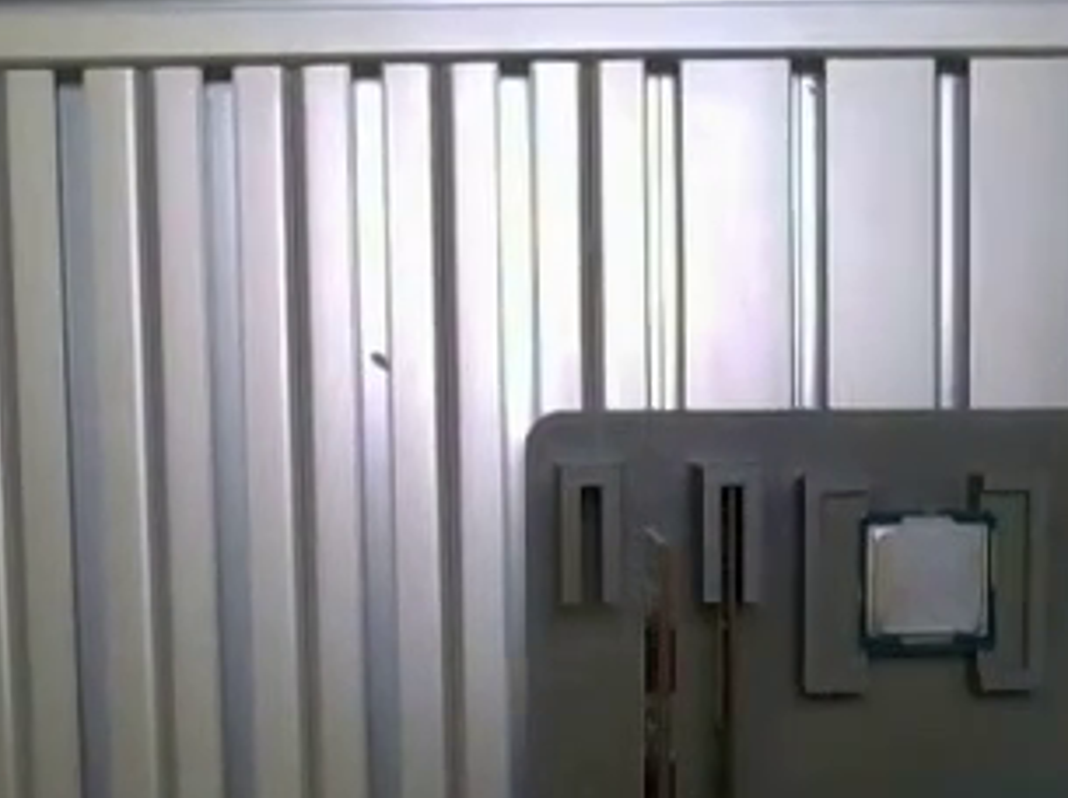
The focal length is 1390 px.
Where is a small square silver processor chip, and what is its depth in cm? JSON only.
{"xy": [922, 561], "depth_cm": 36.1}
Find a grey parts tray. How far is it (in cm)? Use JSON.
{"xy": [922, 792], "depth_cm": 37.7}
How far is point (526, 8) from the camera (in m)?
0.368
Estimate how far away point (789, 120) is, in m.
0.372
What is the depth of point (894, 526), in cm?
36.0
